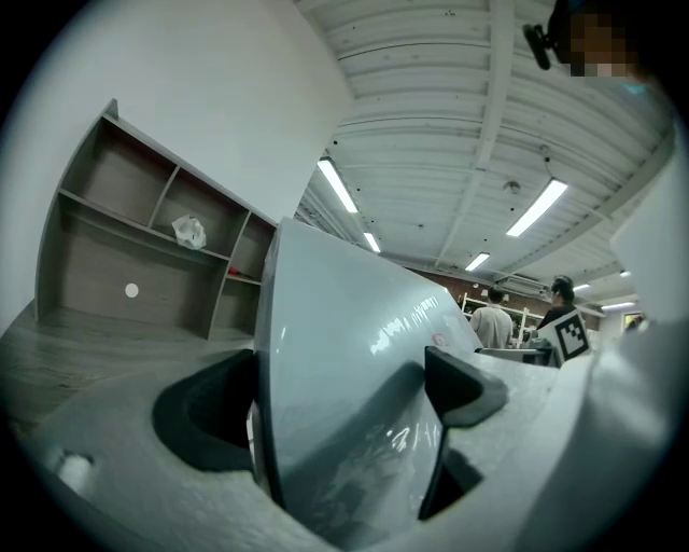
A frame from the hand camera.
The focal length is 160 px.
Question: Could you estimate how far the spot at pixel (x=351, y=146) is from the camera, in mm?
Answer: Maybe 1770 millimeters.

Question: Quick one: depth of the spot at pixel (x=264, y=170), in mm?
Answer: It's about 678 millimeters away.

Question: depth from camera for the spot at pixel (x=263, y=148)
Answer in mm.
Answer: Somewhere near 625 millimeters.

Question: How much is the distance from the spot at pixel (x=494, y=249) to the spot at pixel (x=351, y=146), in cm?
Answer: Around 358.3 centimeters, point to point.

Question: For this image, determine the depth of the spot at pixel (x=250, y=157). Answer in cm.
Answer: Estimated at 58.9 centimeters.

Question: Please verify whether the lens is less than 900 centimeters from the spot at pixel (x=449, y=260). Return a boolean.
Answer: True

